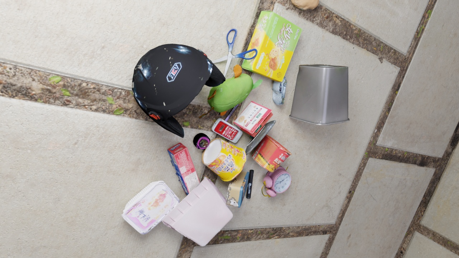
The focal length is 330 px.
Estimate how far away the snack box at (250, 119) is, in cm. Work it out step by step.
Edges: (264, 106), (242, 130)
Real size parallel to the image plane ≈ 12.0 cm
Size in pixels = sqrt((264 - 242)^2 + (130 - 106)^2) = 33 px
Depth = focal length * real size / size in pixels = 330 * 12.0 / 33 = 120.0 cm
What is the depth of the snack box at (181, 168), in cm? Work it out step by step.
Edges: (175, 144), (192, 190)
Real size parallel to the image plane ≈ 17.2 cm
Size in pixels = sqrt((192 - 175)^2 + (190 - 144)^2) = 49 px
Depth = focal length * real size / size in pixels = 330 * 17.2 / 49 = 115.8 cm
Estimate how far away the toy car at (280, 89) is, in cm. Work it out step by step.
Edges: (284, 76), (280, 105)
Real size parallel to the image plane ≈ 11.1 cm
Size in pixels = sqrt((284 - 280)^2 + (105 - 76)^2) = 29 px
Depth = focal length * real size / size in pixels = 330 * 11.1 / 29 = 126.3 cm
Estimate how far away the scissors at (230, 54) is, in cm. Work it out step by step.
Edges: (252, 49), (224, 76)
Real size parallel to the image plane ≈ 13.2 cm
Size in pixels = sqrt((252 - 224)^2 + (76 - 49)^2) = 39 px
Depth = focal length * real size / size in pixels = 330 * 13.2 / 39 = 111.7 cm
